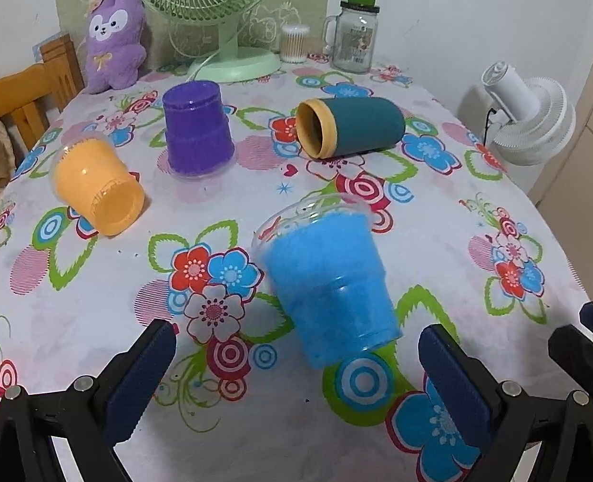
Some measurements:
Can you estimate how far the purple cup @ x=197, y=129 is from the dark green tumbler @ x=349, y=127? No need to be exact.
Around 14 cm
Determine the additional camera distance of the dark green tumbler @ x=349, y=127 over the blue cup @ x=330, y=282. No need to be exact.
Around 13 cm
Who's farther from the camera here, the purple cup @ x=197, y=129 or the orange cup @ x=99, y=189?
The purple cup
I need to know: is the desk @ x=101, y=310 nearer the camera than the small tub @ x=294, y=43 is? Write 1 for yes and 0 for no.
1
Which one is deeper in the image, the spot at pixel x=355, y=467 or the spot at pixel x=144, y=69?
The spot at pixel x=144, y=69
